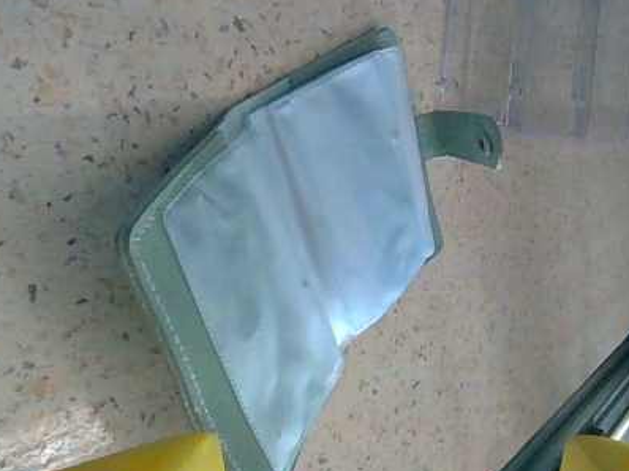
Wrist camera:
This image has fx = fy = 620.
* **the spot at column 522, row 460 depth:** 0.41 meters
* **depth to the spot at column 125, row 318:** 0.18 meters
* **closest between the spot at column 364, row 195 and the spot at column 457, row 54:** The spot at column 364, row 195
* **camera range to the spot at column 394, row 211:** 0.24 meters
